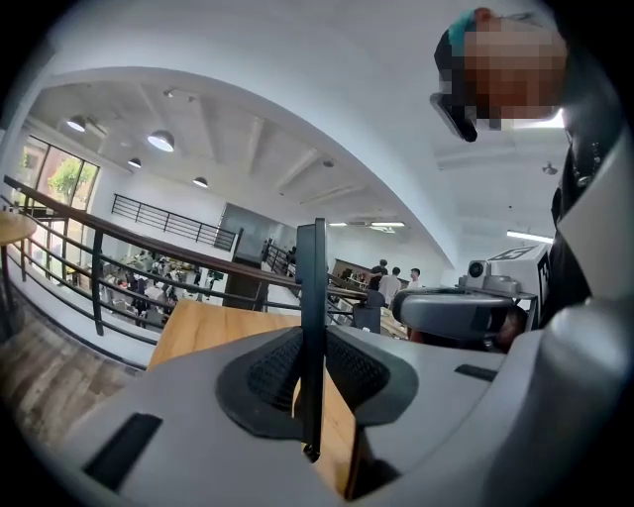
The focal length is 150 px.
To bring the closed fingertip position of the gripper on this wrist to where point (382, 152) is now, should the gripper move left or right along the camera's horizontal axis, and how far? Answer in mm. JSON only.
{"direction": "right", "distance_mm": 707}

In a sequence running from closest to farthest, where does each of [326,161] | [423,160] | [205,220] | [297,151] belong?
[423,160] → [326,161] → [297,151] → [205,220]

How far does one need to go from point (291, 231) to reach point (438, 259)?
241.40 inches

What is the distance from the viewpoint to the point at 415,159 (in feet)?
5.483

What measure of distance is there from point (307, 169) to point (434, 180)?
3.167m

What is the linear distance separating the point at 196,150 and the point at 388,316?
24.191 feet

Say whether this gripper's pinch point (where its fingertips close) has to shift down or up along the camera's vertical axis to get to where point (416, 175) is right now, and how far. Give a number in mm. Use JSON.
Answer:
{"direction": "up", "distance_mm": 1151}

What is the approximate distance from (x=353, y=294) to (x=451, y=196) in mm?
3160

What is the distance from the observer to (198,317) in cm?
57.0

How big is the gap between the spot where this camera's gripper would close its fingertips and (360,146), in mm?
1547

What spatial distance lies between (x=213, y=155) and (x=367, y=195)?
5663 millimetres

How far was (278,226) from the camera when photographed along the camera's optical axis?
22.536 feet

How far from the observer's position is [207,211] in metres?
5.146

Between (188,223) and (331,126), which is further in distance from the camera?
(188,223)

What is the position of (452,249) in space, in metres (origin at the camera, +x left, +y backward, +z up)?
(-3.233, -2.824, 0.130)

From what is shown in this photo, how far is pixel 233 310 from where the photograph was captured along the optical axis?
2.544ft

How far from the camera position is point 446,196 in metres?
2.309

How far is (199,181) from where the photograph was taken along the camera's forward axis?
404.4 centimetres

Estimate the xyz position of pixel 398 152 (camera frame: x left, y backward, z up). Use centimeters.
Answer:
(-101.0, -147.5, 125.1)

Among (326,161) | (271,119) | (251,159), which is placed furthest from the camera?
(251,159)

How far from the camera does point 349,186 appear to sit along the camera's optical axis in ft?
13.281

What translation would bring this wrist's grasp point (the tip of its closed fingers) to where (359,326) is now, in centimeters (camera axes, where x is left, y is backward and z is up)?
(-38.1, -113.0, -59.2)

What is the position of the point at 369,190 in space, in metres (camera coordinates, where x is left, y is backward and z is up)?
(-1.482, -3.849, 1.783)

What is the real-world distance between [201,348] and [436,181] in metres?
3.404

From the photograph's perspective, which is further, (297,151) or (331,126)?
(297,151)

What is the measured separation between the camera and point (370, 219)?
5147 mm
